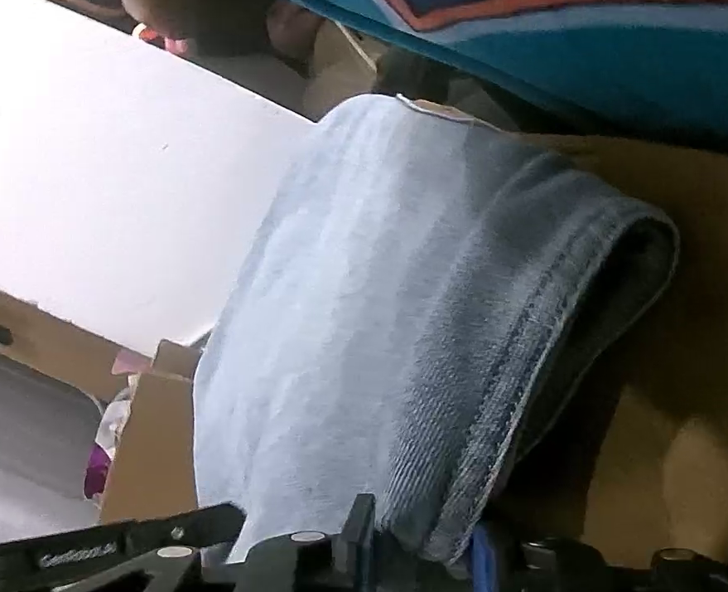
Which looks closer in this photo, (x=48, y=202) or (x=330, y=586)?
(x=330, y=586)

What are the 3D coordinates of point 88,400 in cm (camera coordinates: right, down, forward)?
(-44.1, 15.4, 90.7)

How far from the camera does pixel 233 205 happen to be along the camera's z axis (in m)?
0.474

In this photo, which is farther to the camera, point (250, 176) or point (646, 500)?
point (250, 176)

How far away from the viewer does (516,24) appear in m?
0.140

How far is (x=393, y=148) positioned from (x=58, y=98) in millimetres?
319

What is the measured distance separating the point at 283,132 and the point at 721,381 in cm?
38.5

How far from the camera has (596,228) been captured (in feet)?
0.462

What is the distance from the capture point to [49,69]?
419 mm

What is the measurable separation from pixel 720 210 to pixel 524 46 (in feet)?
0.219

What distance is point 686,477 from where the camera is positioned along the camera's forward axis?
140mm

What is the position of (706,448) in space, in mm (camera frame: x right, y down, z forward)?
(87, 37, 138)

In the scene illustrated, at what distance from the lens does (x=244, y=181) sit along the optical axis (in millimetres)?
469

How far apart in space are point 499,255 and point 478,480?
58mm

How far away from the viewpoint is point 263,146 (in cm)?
46.2

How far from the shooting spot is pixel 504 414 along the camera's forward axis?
13.5 centimetres

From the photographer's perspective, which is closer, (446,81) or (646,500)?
(646,500)
